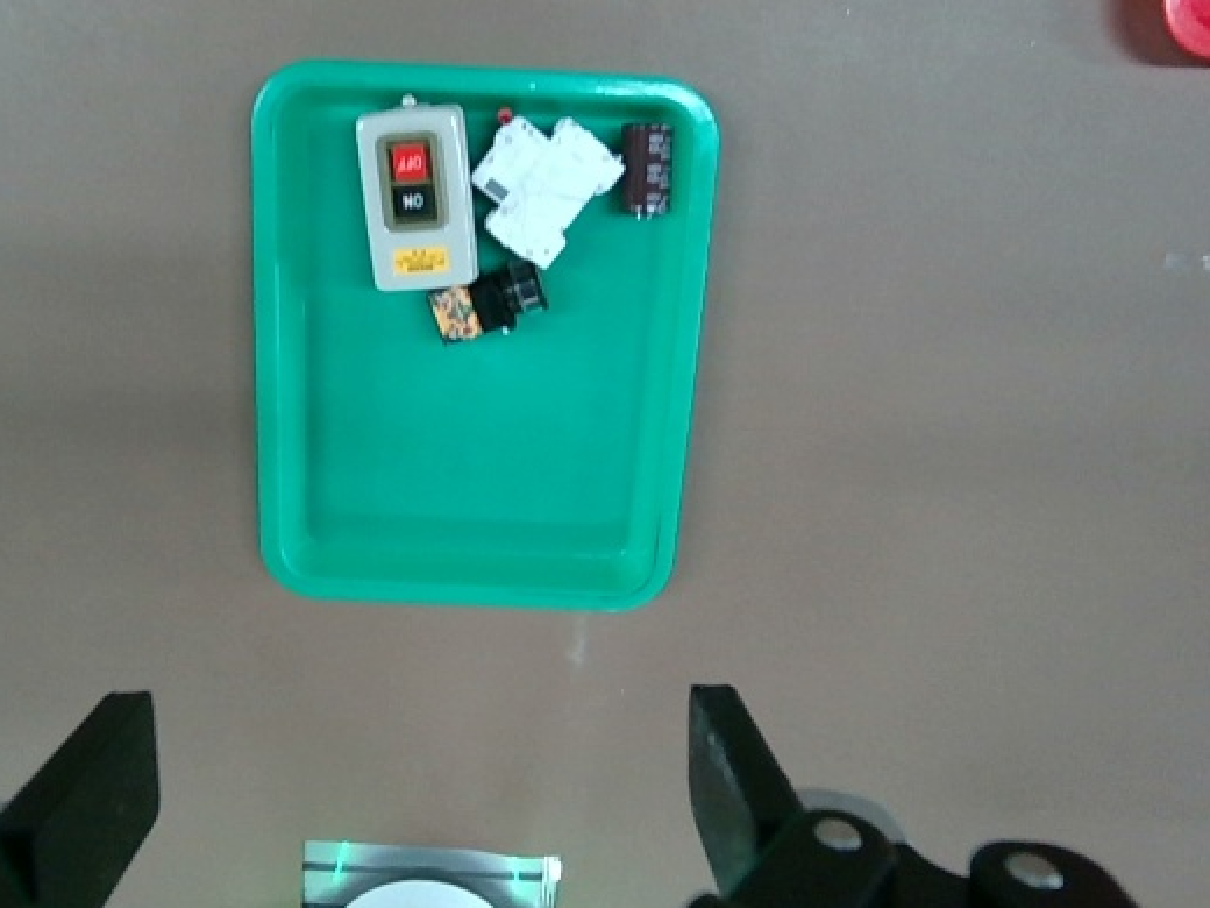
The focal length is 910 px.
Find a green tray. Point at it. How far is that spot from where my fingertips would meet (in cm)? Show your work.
Where the fingertips would meet: pixel (427, 705), depth ≈ 16.4 cm
Green tray: pixel (501, 469), depth ≈ 58.8 cm
Forward = object depth - fingertip depth = 58.8 - 16.4 = 42.4 cm
Right of the fingertips ≈ 2.1 cm
Down from the fingertips ≈ 0.6 cm
Straight-line distance = √(forward² + right² + down²) = √(42.4² + 2.1² + 0.6²) = 42.5 cm
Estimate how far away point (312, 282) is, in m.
0.554
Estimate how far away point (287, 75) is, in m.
0.499
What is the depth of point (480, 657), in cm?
62.8
